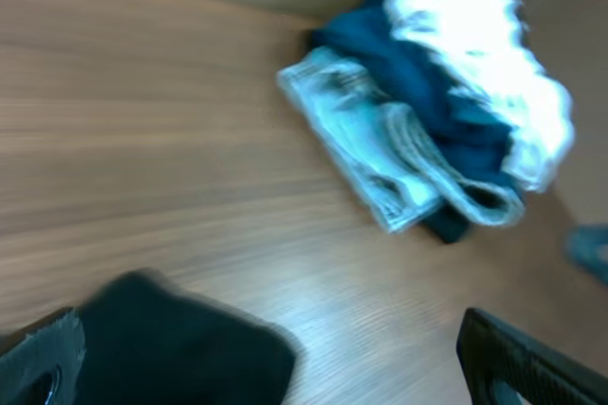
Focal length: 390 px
### Teleop check — nudging the hand 40cm forward, would it still be short of the fabric at (468, 132)?
No

### Lateral shift needed to align the end effector with the fabric at (468, 132), in cm? Roughly is fine.
Right by 18cm

